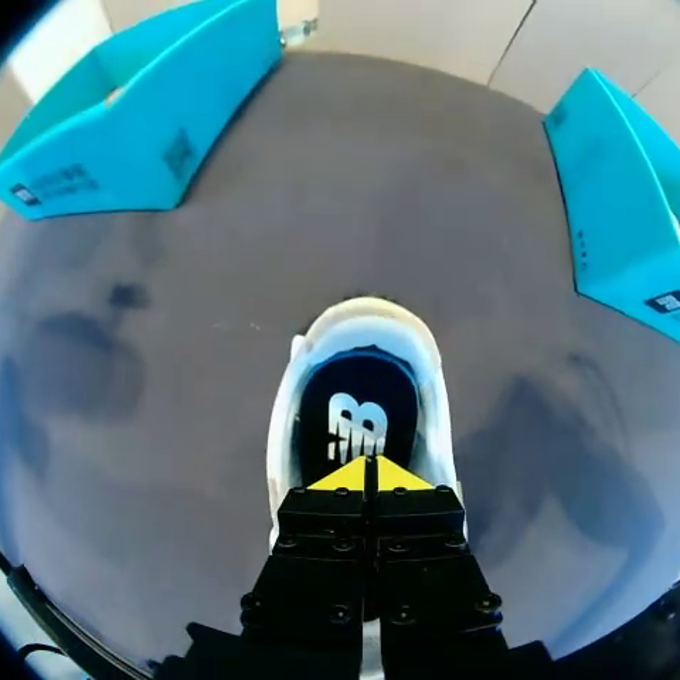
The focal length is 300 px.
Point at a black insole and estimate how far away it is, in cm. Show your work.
Pixel: (367, 386)
Edges: (296, 424), (417, 402)
Size in pixels = √((417 - 296)² + (424 - 402)²) = 123 px
Actual size ≈ 5.5 cm
Depth = focal length × actual size / size in pixels = 300 × 5.5 / 123 = 13.4 cm
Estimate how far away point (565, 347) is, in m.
0.247
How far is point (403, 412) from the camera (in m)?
0.129
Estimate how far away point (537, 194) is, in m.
0.271
